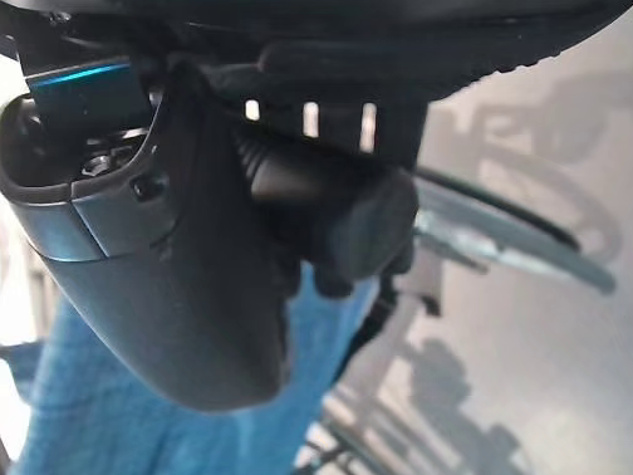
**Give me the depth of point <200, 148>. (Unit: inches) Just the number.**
2.3

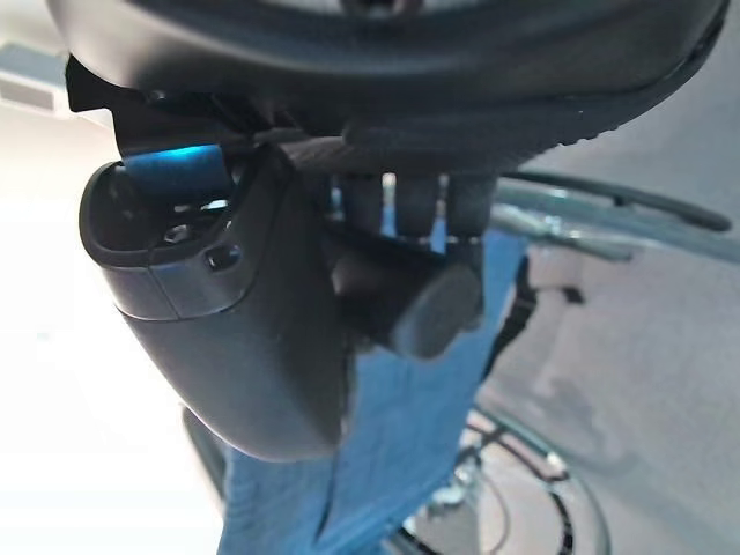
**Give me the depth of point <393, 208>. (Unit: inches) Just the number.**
4.9

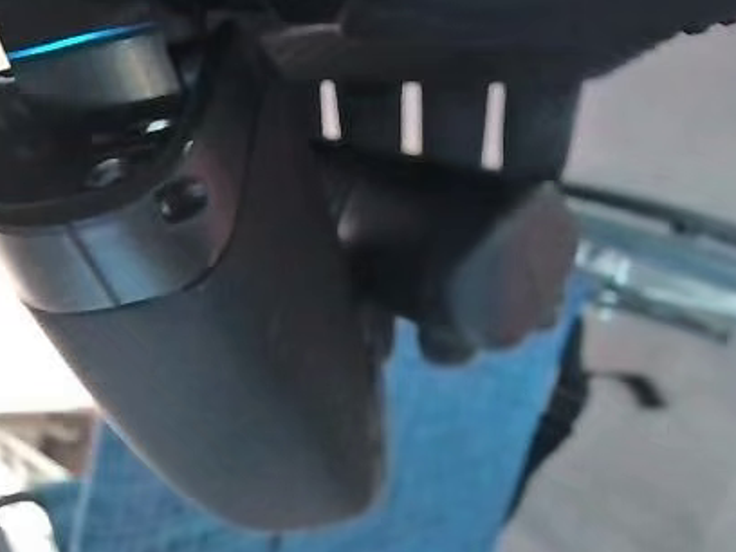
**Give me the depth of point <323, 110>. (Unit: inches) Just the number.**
4.5

